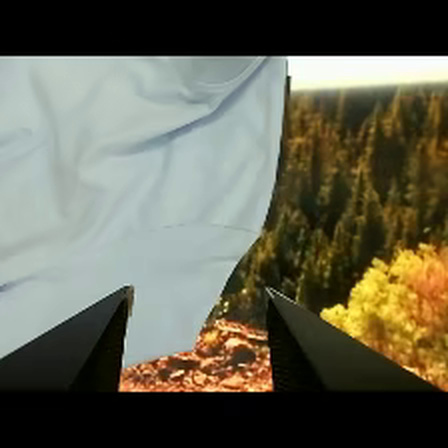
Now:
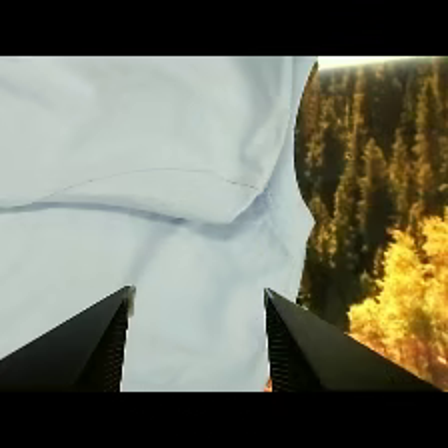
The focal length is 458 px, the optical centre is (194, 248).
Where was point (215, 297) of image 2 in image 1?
hidden
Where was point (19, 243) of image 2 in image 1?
[71, 288]
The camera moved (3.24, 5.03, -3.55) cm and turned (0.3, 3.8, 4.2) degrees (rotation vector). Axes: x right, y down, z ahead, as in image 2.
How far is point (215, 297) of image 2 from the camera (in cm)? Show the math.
Same point in image 1: hidden, so can't triangulate
Estimated depth ~ 38.3 cm
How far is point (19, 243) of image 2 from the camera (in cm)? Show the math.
Same point in image 1: (71, 288)
Lens distortion: small
Corrected for the turn = (71, 288) rotated by (-0.3, -3.8, -4.2) degrees = (41, 301)
Parallax in y = 301 - 243 = 58 px
Pixels from centre = 301 - 248 = 53 px
Depth = (focal length * move down - pixels from centre * move ahead) / parallax = (458 * 5.03 - 53 * (-3.55)) / 58 = (2303.74 - (-188.15)) / 58 = 2491.89 / 58 = 43.0 cm
